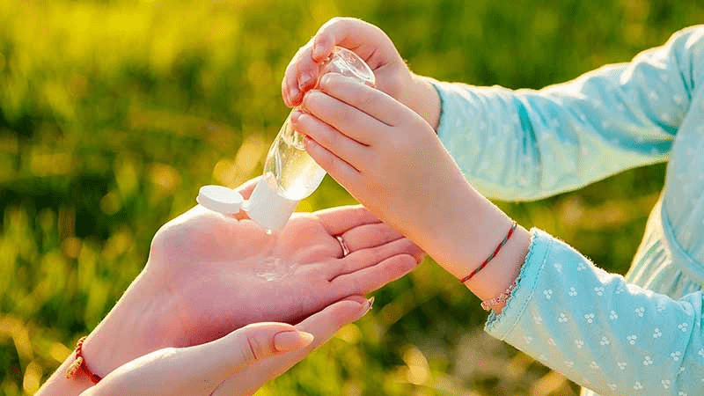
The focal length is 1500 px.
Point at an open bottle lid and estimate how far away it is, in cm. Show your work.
Position in the image: (220, 199)
Edges: (198, 194), (241, 204)
Size in the image = √((241 − 198)² + (204 − 194)²) = 44 px
Real size ≈ 2.4 cm
Distance from the camera = focal length × real size / size in the image = 1500 × 2.4 / 44 = 81.8 cm
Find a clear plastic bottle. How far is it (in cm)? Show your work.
Position in the image: (295, 159)
Edges: (260, 224), (353, 52)
Size in the image = √((353 − 260)² + (224 − 52)²) = 196 px
Real size ≈ 11.1 cm
Distance from the camera = focal length × real size / size in the image = 1500 × 11.1 / 196 = 84.9 cm
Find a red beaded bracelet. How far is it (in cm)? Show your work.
Position in the image: (492, 254)
Edges: (463, 282), (517, 224)
Size in the image = √((517 − 463)² + (282 − 224)²) = 79 px
Real size ≈ 4.1 cm
Distance from the camera = focal length × real size / size in the image = 1500 × 4.1 / 79 = 77.8 cm
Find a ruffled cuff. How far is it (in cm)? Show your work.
Position in the image: (522, 287)
Edges: (497, 338), (546, 233)
Size in the image = √((546 − 497)² + (338 − 233)²) = 116 px
Real size ≈ 5.9 cm
Distance from the camera = focal length × real size / size in the image = 1500 × 5.9 / 116 = 76.3 cm
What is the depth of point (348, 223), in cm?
90.0
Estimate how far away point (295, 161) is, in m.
0.858
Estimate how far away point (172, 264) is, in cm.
87.0
